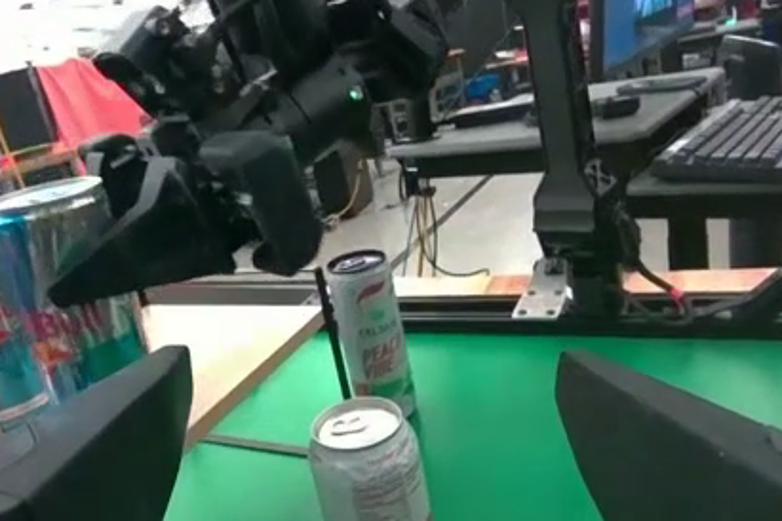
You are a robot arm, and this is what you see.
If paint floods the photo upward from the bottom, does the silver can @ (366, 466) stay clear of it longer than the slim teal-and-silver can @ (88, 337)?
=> no
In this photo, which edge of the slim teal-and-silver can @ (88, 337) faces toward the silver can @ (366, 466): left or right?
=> right
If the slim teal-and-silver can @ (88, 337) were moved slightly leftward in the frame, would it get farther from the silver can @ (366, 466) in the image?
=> yes
